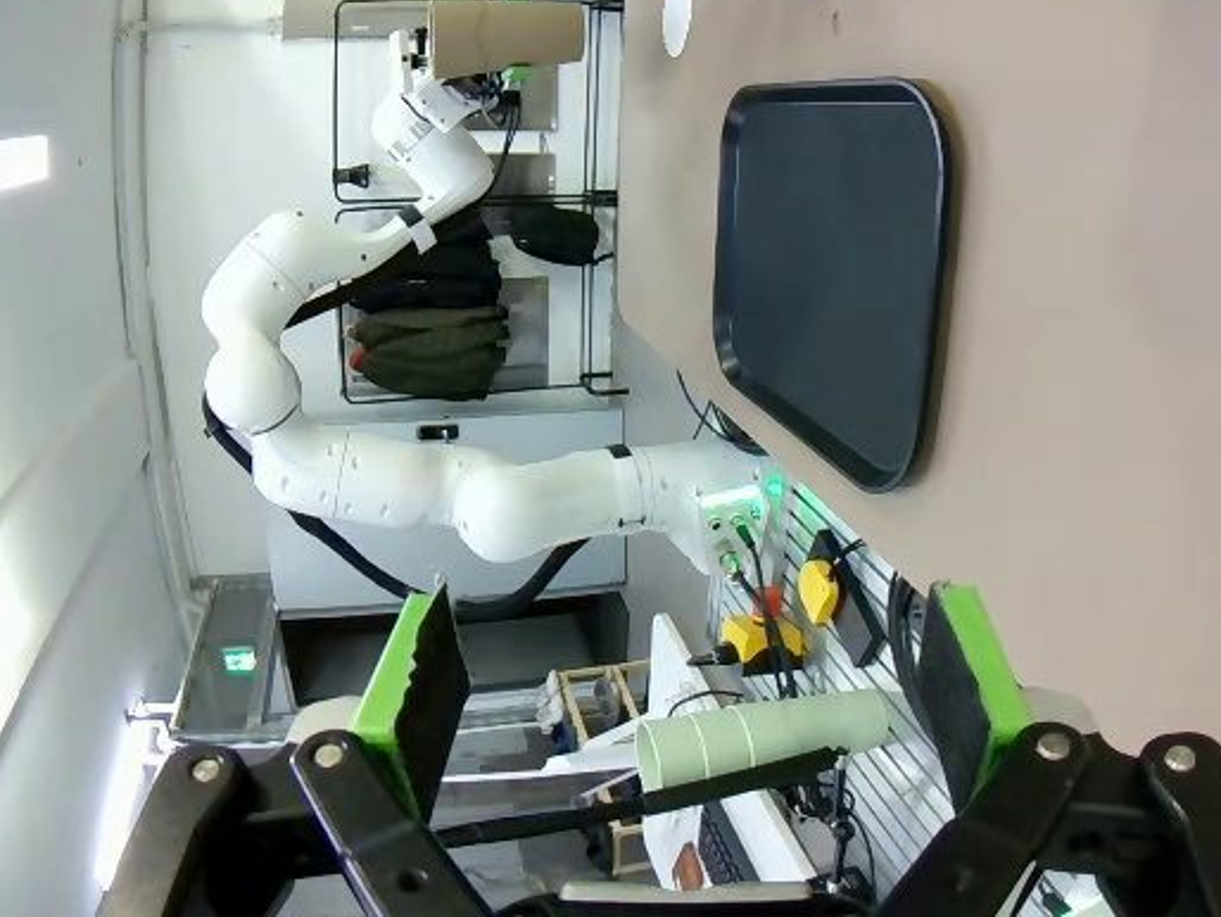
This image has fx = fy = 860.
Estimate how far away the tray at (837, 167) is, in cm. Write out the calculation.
Real size ≈ 26.4 cm
Edges: (823, 455), (839, 82)
Size in pixels = √((839 − 823)² + (455 − 82)²) = 373 px
Distance from the camera = focal length × real size ÷ size in pixels = 860 × 26.4 ÷ 373 = 60.9 cm
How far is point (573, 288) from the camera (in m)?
4.523
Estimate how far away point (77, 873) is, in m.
2.094
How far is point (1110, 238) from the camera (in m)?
0.354
